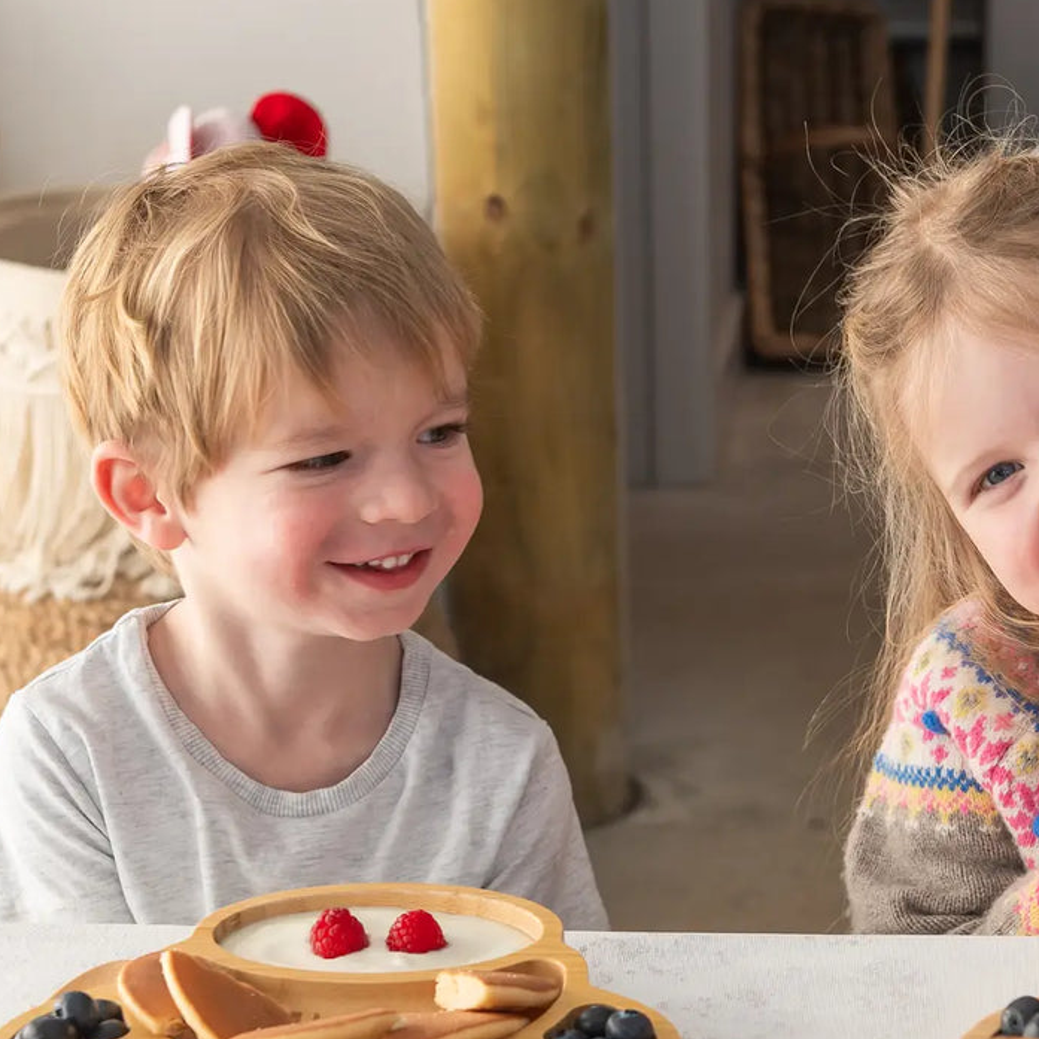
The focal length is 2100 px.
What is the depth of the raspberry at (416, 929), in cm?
88.3
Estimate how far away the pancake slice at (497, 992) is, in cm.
81.8
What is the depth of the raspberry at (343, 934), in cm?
88.0
